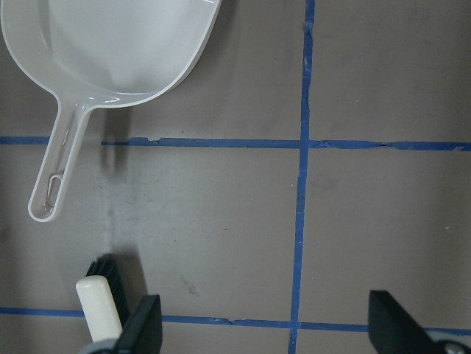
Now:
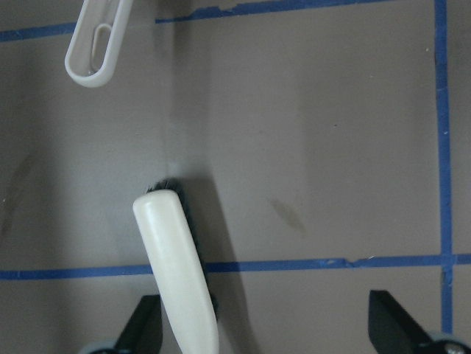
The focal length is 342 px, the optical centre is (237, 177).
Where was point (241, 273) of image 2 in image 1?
hidden
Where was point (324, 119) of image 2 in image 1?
[218, 225]
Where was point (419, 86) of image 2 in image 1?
[284, 209]
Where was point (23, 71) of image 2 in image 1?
[1, 166]
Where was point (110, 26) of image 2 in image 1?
[61, 176]
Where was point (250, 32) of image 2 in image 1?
[169, 159]
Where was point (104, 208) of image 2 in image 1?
[59, 268]
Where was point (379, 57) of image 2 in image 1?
[258, 187]
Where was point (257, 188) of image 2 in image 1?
[169, 266]
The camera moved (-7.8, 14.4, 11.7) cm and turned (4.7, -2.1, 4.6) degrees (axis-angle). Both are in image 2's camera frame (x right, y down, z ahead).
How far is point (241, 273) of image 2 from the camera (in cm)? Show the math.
Same point in image 1: hidden, so can't triangulate
Estimated depth: about 32.0 cm
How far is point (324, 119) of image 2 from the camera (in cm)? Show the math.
Same point in image 1: (218, 225)
Lens distortion: small
Corrected for the turn = (218, 225) rotated by (-4.7, 2.1, -4.6) degrees = (235, 255)
Shift in y = 255 - 119 = 136 px
Pixels from centre = 255 - 177 = 78 px
Depth = (focal length * move down - pixels from centre * move ahead) / shift = (342 * 14.4 - 78 * 11.7) / 136 = (4924.8 - 912.6) / 136 = 4012.2 / 136 = 29.5 cm
